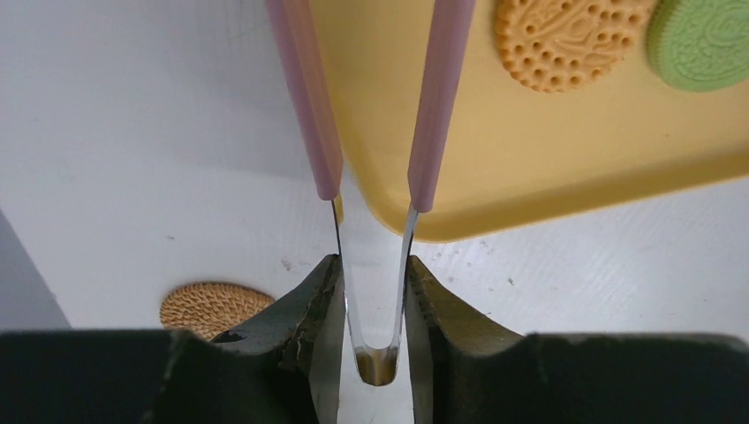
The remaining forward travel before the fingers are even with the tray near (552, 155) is 48 mm.
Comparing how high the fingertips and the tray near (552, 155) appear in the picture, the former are lower.
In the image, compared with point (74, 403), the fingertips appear higher.
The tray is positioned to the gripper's right.
